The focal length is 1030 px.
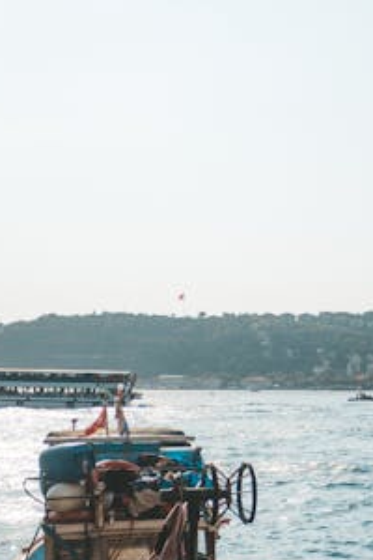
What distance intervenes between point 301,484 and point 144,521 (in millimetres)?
38535

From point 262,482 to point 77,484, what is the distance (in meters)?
40.2

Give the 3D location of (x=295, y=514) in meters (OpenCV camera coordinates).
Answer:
(4.35, 9.34, 40.93)

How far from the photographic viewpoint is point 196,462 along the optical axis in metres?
15.9

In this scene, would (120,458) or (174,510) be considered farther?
(120,458)

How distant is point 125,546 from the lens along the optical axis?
47.1 ft

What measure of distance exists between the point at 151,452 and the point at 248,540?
20.0 m

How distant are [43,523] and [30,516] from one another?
29.9m

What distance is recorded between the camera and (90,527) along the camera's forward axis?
555 inches

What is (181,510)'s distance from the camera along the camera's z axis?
12.7 meters

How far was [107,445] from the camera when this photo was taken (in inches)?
620

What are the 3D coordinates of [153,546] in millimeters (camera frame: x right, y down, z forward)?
(-424, 3608, 14132)

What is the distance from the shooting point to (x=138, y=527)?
14213 millimetres

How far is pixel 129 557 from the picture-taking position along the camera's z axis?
14.4 metres

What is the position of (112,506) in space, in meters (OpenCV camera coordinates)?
(-0.98, 3.09, 14.24)

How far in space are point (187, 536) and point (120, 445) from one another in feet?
14.1

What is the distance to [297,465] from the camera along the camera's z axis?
6129 centimetres

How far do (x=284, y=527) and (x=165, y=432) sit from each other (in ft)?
71.8

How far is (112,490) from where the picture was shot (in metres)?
14.2
